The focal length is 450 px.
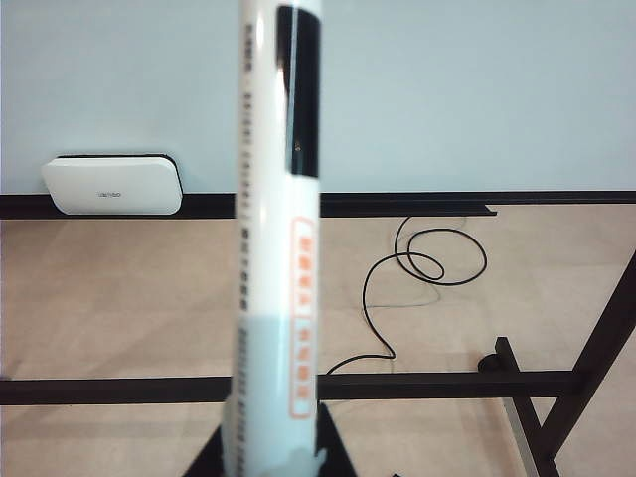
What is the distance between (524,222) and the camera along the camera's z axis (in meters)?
1.562

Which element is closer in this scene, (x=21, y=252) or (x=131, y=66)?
(x=131, y=66)

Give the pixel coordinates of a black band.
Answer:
(304,99)

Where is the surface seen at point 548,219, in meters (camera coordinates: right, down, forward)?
(0.777, -0.062, 1.574)

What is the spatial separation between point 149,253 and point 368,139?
4.005 ft

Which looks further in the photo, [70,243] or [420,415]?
[70,243]

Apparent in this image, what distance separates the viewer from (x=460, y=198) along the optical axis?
19.15 inches

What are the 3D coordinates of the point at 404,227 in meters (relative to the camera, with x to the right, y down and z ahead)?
(0.280, -0.035, 1.558)

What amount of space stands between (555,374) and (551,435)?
0.160m

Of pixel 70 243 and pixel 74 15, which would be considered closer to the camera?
pixel 74 15

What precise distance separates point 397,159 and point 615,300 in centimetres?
38.7

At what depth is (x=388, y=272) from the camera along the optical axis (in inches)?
54.48

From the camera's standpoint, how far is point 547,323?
121.4cm

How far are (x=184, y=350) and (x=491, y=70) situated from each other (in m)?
1.028

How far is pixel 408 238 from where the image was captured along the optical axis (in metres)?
1.513

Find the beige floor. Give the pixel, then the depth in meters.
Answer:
(150, 299), 1.326 meters

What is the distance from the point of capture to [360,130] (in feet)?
1.450

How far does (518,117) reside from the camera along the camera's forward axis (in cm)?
43.3

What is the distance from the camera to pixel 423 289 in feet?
4.350
